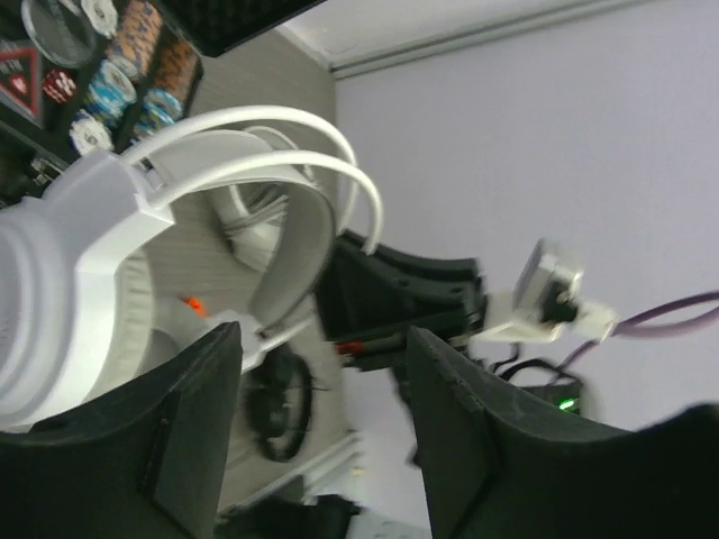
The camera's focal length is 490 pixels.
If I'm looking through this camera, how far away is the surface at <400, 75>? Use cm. 94 cm from the camera.
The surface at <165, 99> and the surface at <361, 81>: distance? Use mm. The distance is about 572 mm.
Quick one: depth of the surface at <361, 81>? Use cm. I'd estimate 97 cm.
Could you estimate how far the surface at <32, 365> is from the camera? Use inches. It's roughly 8 in from the lens.
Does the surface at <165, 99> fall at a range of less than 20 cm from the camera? No.
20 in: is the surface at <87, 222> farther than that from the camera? No.
